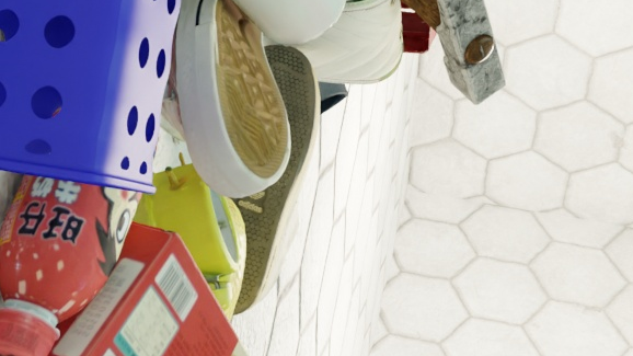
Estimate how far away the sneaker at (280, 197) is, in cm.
89.7
